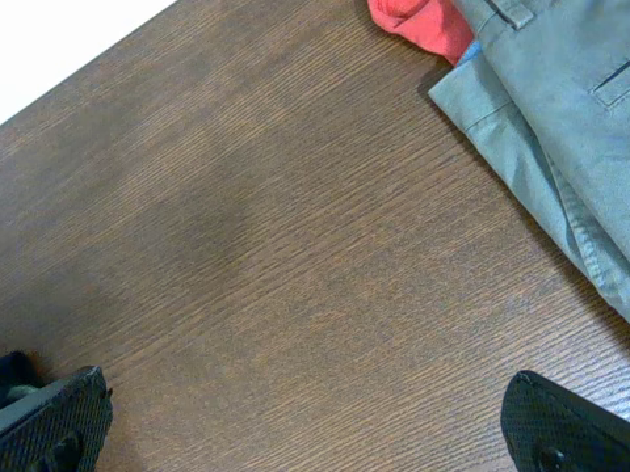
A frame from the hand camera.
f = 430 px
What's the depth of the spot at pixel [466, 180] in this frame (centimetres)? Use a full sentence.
From where the picture was taken, the spot at pixel [466, 180] is about 27.4 cm away.
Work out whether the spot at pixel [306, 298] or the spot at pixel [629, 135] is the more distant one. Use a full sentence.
Of the spot at pixel [306, 298] and the spot at pixel [629, 135], the one sitting further away is the spot at pixel [306, 298].
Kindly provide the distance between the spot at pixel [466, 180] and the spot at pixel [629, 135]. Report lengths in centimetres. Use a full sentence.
The spot at pixel [466, 180] and the spot at pixel [629, 135] sit about 8.6 cm from each other.
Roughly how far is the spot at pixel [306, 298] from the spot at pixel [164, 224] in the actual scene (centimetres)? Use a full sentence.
From the spot at pixel [306, 298] to the spot at pixel [164, 224] it is 12.1 cm.
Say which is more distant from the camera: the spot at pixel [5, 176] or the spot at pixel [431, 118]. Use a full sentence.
Comparing how far the spot at pixel [5, 176] and the spot at pixel [431, 118] are from the camera, the farther is the spot at pixel [5, 176].
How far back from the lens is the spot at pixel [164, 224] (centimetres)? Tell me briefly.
The spot at pixel [164, 224] sits 31.2 cm from the camera.
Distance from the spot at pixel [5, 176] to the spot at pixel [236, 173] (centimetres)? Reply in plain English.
Straight-line distance, the spot at pixel [236, 173] to the spot at pixel [5, 176]: 21.0 cm.
